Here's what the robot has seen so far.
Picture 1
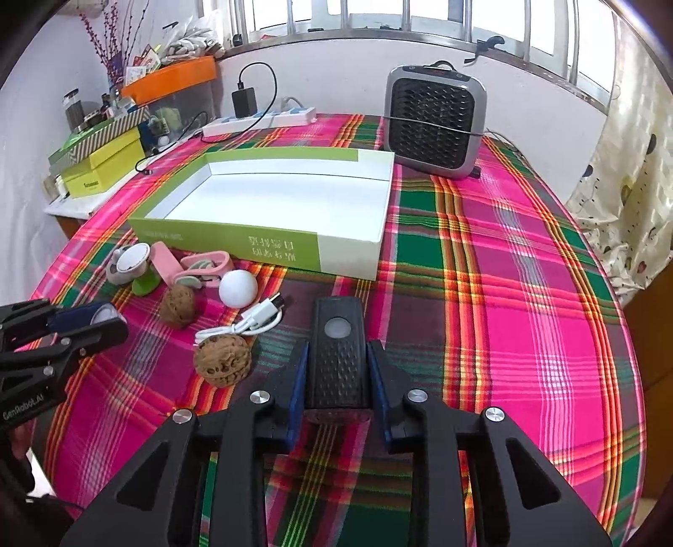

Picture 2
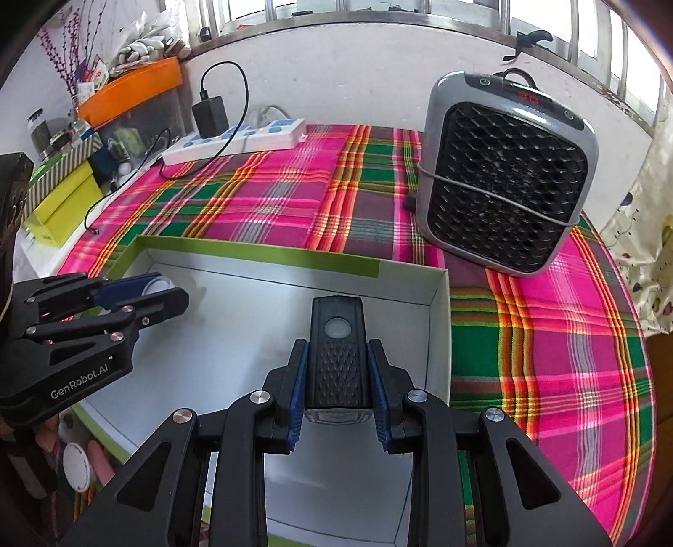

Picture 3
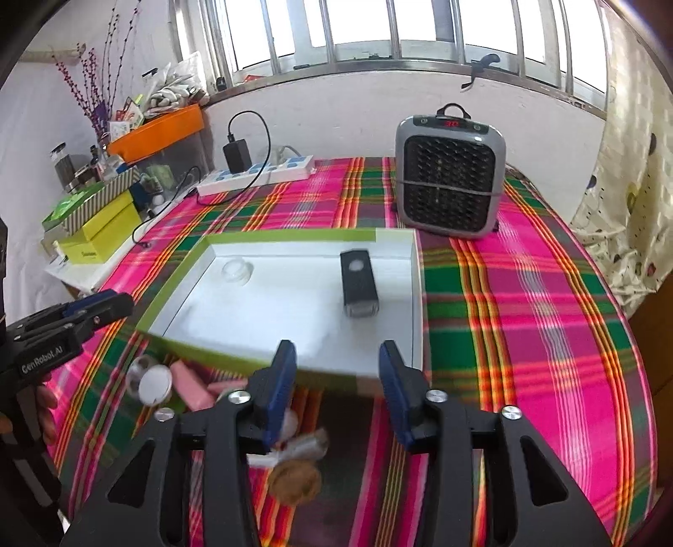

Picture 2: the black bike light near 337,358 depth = 10.9 centimeters
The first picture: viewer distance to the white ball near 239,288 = 15.0 centimeters
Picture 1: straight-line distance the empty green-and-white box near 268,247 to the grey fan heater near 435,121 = 22.2 centimeters
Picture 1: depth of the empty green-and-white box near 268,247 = 17.1 centimeters
